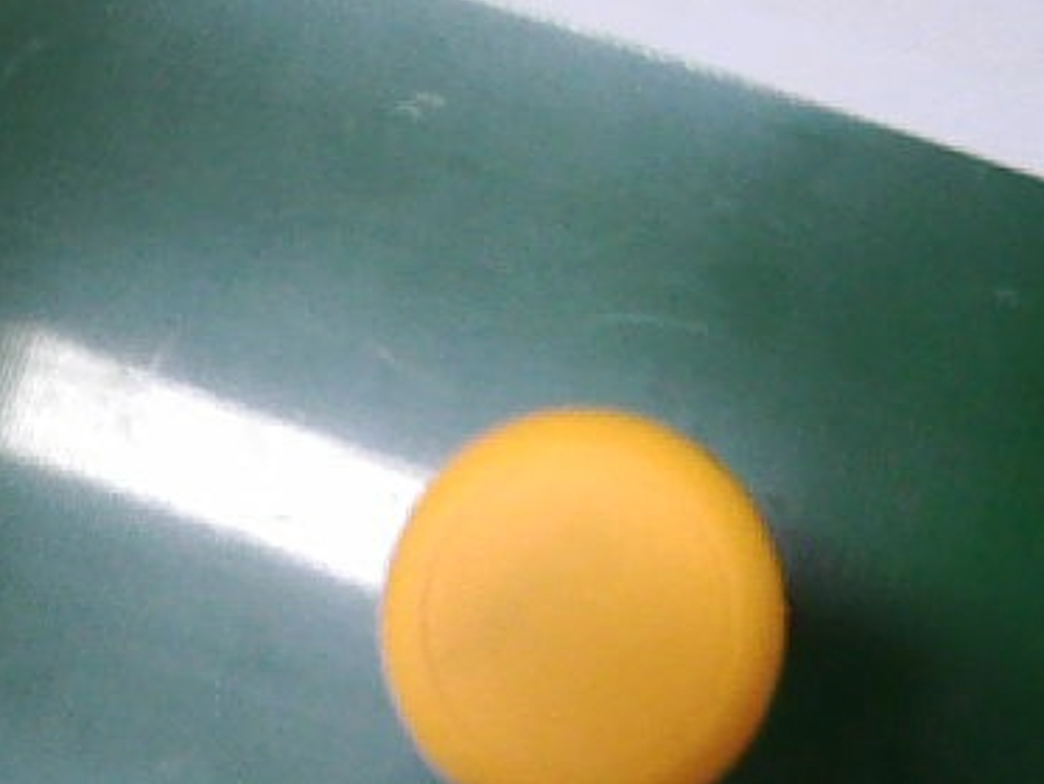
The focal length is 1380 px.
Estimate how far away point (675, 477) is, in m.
0.128
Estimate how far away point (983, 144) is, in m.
0.270
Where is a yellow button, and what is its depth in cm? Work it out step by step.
Pixel: (580, 611)
Edges: (389, 572), (778, 669)
Size in pixels = √((778 − 389)² + (669 − 572)²) = 401 px
Actual size ≈ 3.8 cm
Depth = focal length × actual size ÷ size in pixels = 1380 × 3.8 ÷ 401 = 13.1 cm
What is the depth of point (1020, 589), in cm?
19.8
